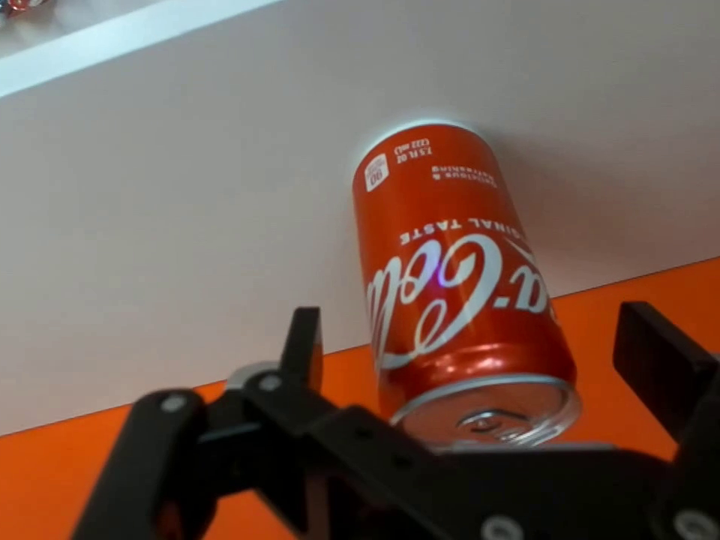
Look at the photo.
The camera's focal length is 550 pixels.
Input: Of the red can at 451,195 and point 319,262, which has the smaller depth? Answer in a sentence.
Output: Depth-wise, of the red can at 451,195 and point 319,262, the nearer is the red can at 451,195.
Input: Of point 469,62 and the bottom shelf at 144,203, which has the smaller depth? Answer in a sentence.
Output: Depth-wise, of point 469,62 and the bottom shelf at 144,203, the nearer is point 469,62.
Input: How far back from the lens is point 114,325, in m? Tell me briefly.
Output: The depth of point 114,325 is 0.274 m.
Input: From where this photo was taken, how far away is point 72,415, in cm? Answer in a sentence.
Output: Seen from the camera, point 72,415 lies at a depth of 34.4 cm.
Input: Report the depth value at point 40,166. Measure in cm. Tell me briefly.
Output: From the lens, point 40,166 is about 19.4 cm away.
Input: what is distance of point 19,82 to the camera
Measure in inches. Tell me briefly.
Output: Point 19,82 appears at a camera distance of 6.8 in.
